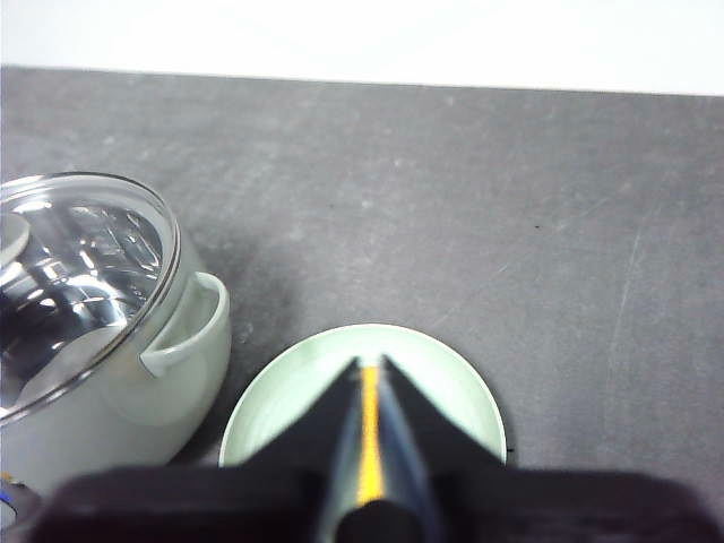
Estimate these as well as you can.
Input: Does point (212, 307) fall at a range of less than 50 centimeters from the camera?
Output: yes
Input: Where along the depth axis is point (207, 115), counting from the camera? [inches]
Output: 29.7 inches
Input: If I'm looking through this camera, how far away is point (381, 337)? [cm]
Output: 42.3 centimeters
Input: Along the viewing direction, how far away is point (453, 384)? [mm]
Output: 395 millimeters
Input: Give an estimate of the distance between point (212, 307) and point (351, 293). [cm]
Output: 15.7 centimeters
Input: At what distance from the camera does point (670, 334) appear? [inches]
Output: 16.5 inches
